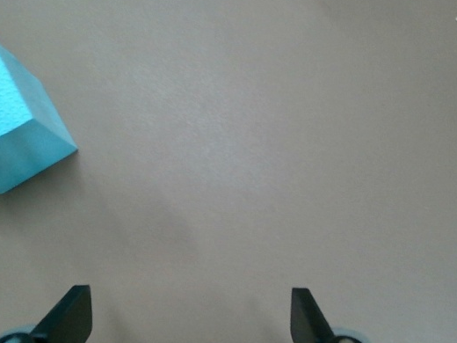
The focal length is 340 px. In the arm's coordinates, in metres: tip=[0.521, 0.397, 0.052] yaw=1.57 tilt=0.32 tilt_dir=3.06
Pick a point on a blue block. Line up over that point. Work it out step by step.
Blue block: pixel (0, 130)
Where the gripper would land: (196, 281)
Error right in the picture ~ -0.098 m
Error up in the picture ~ 0.081 m
Picture right, in the arm's axes = (cos(yaw), sin(yaw)) = (cos(1.57), sin(1.57)) = (0.001, 1.000)
Picture up, in the arm's axes = (-sin(yaw), cos(yaw)) = (-1.000, 0.001)
Move = error right * picture right + error up * picture up = -0.098 * (0.001, 1.000) + 0.081 * (-1.000, 0.001) = (-0.081, -0.098) m
Target = tip + move = (0.521, 0.397) + (-0.081, -0.098) = (0.440, 0.299) m
Length of the move = sqrt((-0.081)**2 + (-0.098)**2) = 0.127 m
Lined up before moving (within 0.02 m)? 0.127 >= 0.02, so no
